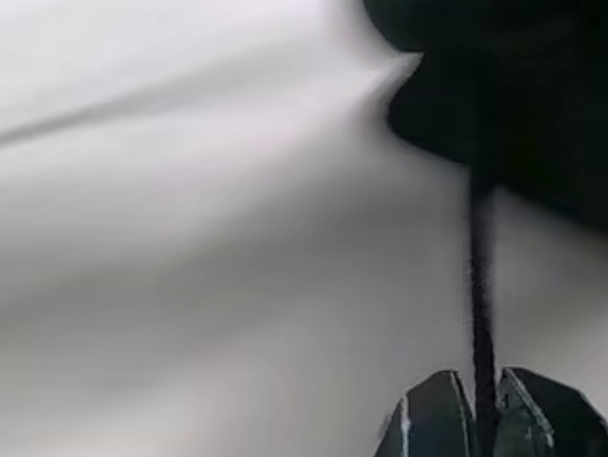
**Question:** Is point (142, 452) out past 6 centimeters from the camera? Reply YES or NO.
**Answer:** YES

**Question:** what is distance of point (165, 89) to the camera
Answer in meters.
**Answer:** That's 0.199 meters.

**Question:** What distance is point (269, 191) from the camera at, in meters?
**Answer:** The depth is 0.167 meters.

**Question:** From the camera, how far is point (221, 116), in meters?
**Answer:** The camera is 0.188 meters from point (221, 116).

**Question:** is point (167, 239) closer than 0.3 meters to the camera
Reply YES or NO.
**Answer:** YES

